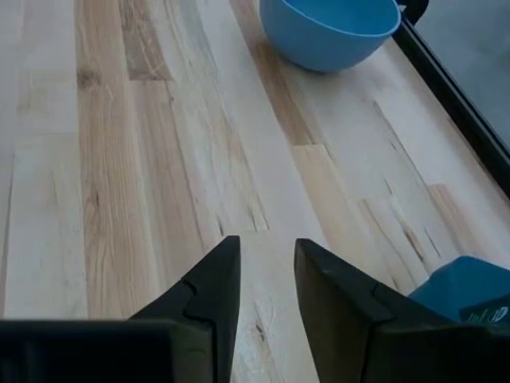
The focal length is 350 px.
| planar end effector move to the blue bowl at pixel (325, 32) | right: 7 cm, then up: 8 cm |
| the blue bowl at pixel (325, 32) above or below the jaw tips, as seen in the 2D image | above |
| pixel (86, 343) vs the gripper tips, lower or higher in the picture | lower |
